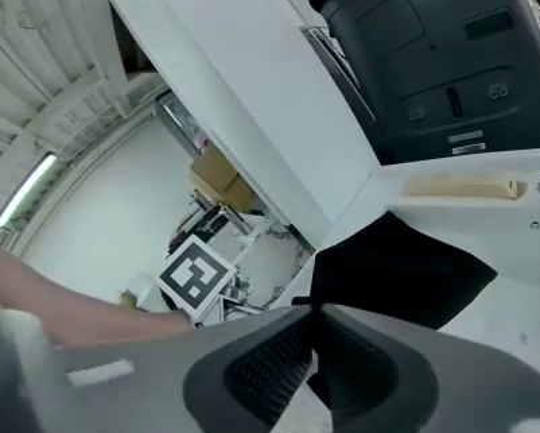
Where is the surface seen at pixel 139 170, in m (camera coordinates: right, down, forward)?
(-2.289, -0.760, 3.353)

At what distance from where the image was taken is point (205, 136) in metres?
2.074

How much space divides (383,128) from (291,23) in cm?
42.6

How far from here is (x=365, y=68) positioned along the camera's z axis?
0.472 meters

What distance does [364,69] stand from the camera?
0.479 m

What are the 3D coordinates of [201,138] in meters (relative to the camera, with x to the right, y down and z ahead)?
(-0.736, -0.800, 2.071)

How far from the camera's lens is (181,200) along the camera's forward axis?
3.634 metres

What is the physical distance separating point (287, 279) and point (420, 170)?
1.782 feet

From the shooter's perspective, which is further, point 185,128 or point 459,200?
point 185,128

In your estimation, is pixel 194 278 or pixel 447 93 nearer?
pixel 194 278

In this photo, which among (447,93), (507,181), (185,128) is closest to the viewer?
(507,181)

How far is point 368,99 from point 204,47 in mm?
503

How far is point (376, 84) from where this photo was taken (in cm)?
48.4

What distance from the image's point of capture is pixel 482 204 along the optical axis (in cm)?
21.3

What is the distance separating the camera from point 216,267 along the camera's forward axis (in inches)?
8.28

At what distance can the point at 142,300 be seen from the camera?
289.9cm

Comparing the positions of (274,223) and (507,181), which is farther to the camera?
(274,223)

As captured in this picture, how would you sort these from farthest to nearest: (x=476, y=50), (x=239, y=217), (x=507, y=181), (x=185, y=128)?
(x=185, y=128) → (x=239, y=217) → (x=476, y=50) → (x=507, y=181)

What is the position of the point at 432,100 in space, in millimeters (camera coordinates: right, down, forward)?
(424, -320, 388)

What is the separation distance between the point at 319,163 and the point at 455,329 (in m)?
0.386

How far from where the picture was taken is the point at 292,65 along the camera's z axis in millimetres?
379

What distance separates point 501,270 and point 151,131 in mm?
4321

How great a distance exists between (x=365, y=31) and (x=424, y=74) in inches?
8.00
